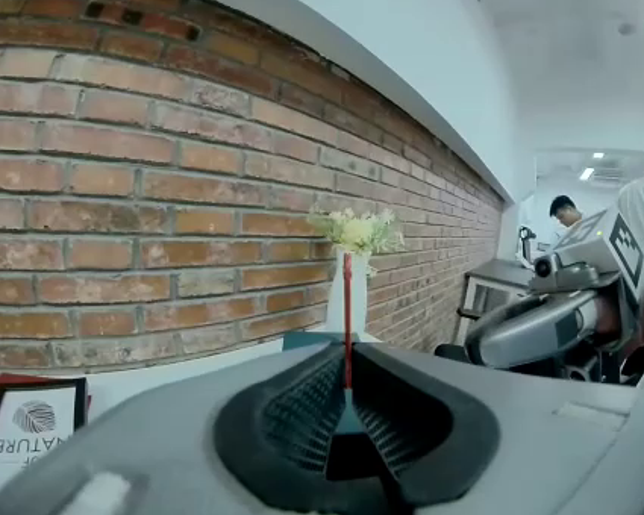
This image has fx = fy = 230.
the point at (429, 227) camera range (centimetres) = 95
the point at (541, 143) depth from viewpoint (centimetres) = 169
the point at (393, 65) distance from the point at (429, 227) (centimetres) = 70
